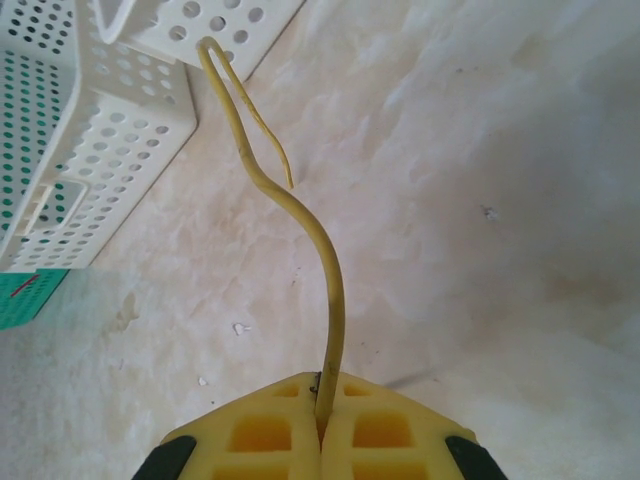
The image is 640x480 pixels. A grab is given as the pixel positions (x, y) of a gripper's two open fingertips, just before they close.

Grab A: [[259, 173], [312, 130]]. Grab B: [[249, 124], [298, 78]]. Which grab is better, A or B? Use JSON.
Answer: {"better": "A", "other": "misses"}

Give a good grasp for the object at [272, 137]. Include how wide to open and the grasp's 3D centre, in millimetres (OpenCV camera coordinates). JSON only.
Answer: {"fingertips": [[269, 163], [298, 134]], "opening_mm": 25, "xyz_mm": [-20, -52, 216]}

